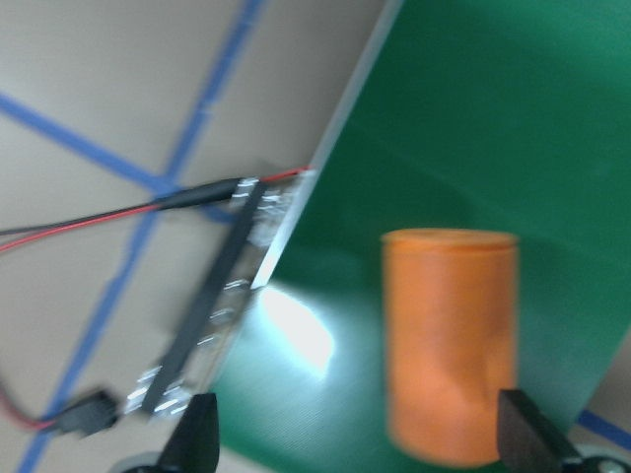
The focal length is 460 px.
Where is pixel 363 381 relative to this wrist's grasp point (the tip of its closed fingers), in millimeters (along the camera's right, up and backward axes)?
(7, -4, -36)

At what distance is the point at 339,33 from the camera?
0.803 ft

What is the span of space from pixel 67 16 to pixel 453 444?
282 millimetres

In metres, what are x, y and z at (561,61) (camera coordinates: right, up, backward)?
(0.099, 0.072, -0.185)

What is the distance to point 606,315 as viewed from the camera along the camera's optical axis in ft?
0.636

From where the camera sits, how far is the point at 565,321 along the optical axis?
194mm

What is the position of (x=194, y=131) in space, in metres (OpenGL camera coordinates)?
(-0.067, 0.058, -0.250)

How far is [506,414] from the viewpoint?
137 mm

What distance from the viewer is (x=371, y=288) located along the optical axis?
19.2cm

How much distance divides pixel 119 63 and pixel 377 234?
17.0cm

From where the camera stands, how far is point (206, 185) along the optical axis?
9.82 inches

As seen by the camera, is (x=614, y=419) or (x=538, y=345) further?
(x=614, y=419)

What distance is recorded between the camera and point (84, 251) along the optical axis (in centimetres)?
25.7

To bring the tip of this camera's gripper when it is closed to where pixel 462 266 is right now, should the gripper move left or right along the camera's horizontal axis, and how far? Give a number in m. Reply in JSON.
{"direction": "right", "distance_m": 0.044}

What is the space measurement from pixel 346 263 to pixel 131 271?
0.448ft

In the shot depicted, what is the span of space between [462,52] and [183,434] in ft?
0.554

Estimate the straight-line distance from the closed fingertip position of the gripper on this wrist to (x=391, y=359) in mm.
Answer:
38

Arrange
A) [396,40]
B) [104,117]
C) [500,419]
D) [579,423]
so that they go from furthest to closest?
[579,423] → [104,117] → [396,40] → [500,419]

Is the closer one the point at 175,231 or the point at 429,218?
the point at 429,218

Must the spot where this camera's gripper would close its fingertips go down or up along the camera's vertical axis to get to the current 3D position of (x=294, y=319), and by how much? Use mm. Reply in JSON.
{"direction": "up", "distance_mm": 23}

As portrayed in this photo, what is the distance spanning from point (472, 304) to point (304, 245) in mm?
71

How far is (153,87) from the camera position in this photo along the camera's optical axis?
9.72 inches

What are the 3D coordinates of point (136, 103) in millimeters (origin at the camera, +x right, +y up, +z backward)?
(-98, 73, -248)

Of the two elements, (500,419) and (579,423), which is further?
(579,423)

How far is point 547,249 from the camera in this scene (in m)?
0.191

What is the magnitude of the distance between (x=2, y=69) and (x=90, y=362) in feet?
0.552

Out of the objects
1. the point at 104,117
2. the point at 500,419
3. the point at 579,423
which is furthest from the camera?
the point at 579,423
